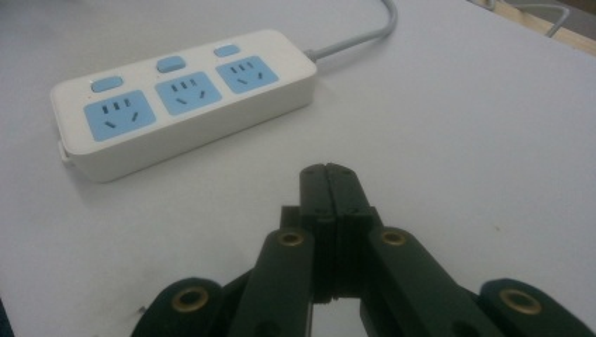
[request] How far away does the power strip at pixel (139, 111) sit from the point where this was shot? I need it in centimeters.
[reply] Close to 18.3 cm.
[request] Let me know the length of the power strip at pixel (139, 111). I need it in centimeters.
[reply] close to 16.2 cm
